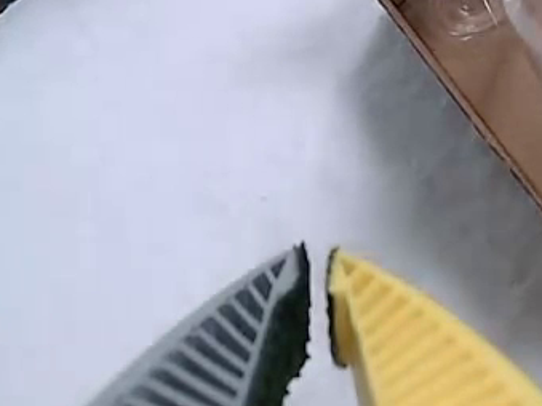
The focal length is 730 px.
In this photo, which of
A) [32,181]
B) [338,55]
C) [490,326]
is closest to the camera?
[490,326]

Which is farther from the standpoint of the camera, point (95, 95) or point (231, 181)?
point (95, 95)

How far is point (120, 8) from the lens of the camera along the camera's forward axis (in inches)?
11.85

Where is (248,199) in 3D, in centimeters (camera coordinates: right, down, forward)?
(-0.7, -0.1, 22.6)

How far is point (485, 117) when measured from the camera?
0.190m

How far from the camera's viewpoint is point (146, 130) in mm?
264

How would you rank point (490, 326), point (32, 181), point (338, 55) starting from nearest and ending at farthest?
1. point (490, 326)
2. point (338, 55)
3. point (32, 181)

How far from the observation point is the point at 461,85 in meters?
0.198

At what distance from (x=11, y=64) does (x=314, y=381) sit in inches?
8.45

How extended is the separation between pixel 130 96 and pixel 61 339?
0.090 meters

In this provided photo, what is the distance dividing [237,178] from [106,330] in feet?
0.201

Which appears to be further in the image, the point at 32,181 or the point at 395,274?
the point at 32,181

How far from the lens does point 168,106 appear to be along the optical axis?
0.263 meters

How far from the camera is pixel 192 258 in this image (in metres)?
0.228

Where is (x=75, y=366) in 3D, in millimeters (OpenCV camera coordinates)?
(-59, 50, 237)

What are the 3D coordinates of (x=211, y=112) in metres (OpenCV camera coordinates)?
(-0.020, -0.031, 0.249)

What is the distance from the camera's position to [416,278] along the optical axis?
0.185 m

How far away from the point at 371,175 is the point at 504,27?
0.185 feet

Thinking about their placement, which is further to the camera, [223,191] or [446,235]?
[223,191]

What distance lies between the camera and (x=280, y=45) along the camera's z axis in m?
0.245

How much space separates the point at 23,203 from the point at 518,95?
0.614ft

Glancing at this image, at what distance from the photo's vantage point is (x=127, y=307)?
0.771 ft

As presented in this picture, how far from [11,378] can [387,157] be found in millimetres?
142
